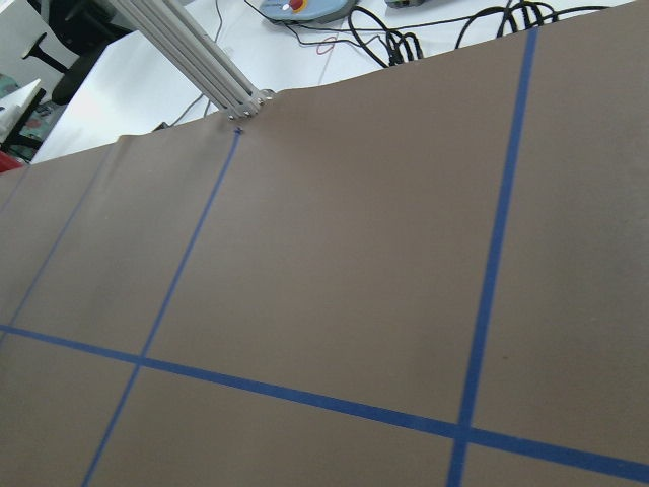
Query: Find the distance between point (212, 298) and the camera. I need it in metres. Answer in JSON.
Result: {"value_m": 0.546}
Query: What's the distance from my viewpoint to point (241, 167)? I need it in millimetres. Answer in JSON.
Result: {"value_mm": 645}
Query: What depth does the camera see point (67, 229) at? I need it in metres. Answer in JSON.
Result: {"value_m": 0.863}
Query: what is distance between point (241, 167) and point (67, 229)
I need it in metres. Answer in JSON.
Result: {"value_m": 0.429}
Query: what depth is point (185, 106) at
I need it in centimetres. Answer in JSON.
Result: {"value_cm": 110.6}
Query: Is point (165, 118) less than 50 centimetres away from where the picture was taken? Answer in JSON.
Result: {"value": false}
